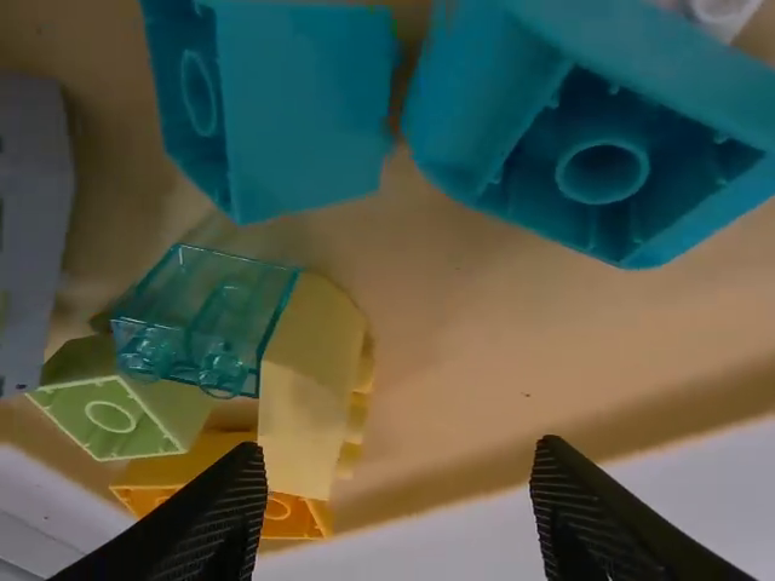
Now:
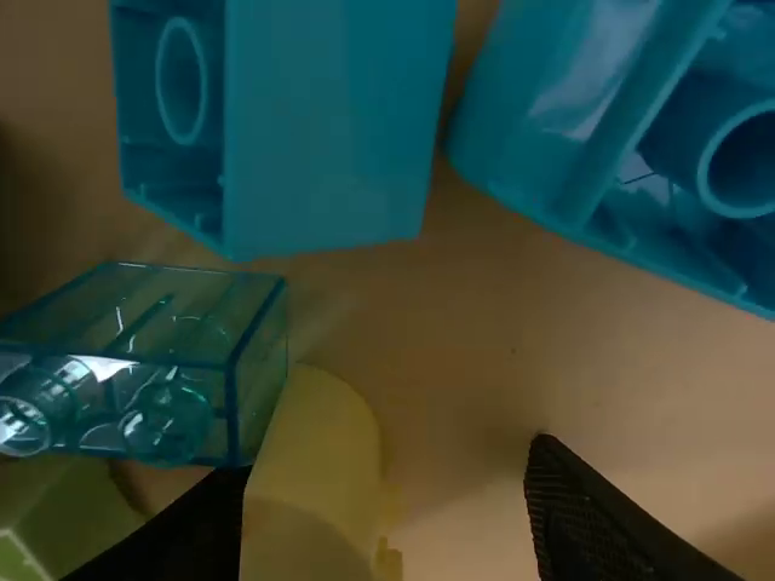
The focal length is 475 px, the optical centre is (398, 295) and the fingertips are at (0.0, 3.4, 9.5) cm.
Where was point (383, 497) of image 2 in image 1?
[362, 368]
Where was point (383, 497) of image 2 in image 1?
[362, 368]
